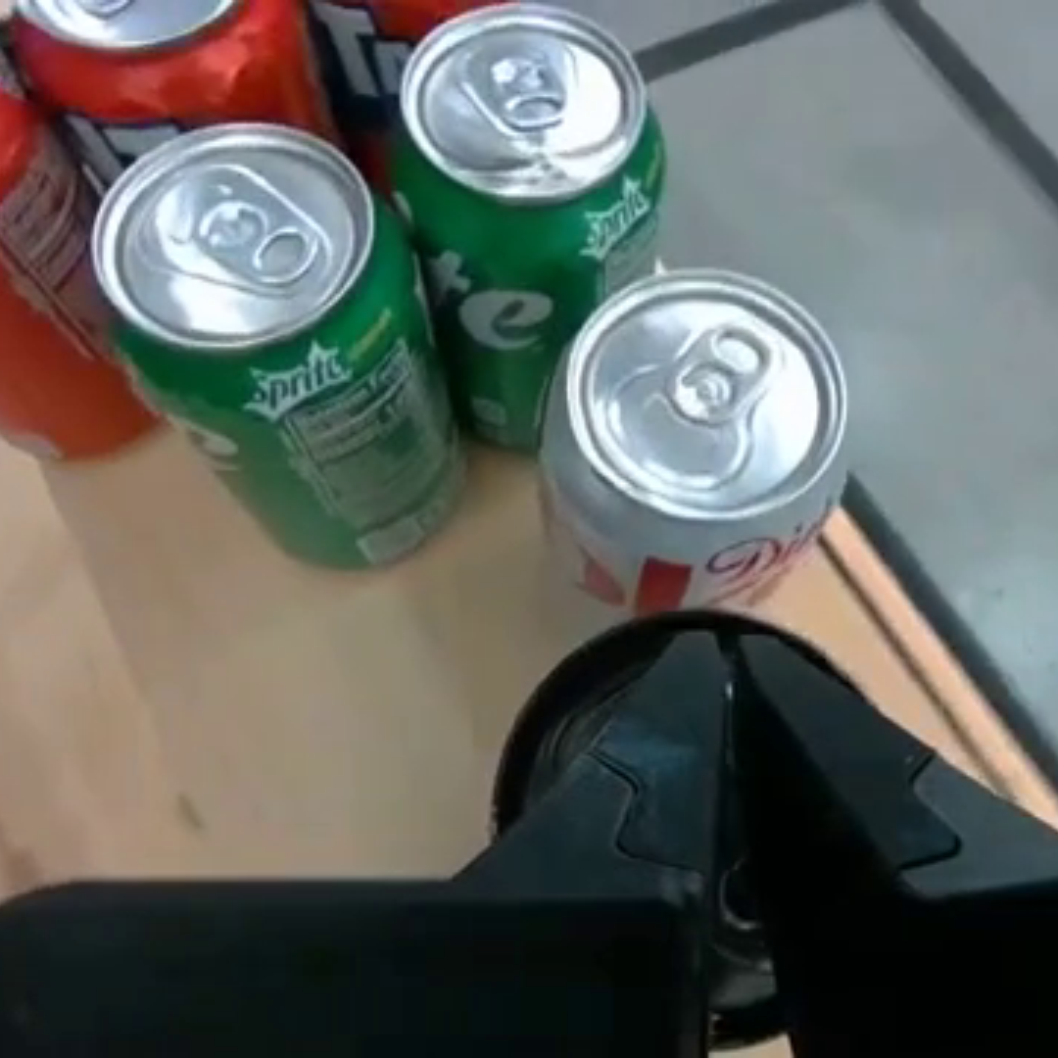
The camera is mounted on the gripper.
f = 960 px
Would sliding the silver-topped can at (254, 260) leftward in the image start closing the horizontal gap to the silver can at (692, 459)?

no

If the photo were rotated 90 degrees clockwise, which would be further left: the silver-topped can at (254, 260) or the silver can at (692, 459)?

the silver can

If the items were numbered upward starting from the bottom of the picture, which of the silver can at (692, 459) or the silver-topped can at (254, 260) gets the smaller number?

the silver can

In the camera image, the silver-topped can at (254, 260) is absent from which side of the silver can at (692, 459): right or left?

right

